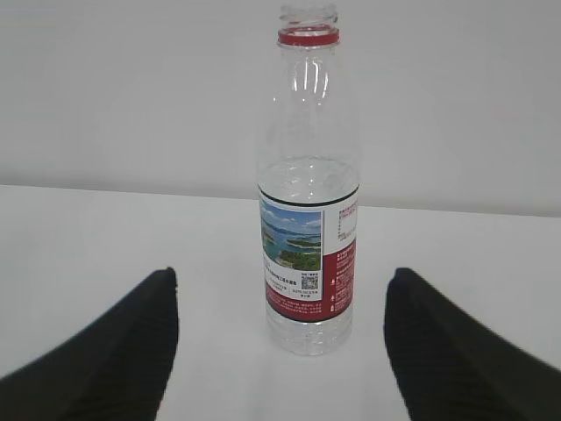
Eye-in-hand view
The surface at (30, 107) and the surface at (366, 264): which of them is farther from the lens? The surface at (30, 107)
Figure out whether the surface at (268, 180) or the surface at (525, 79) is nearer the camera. The surface at (268, 180)
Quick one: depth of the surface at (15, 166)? 54.9 cm
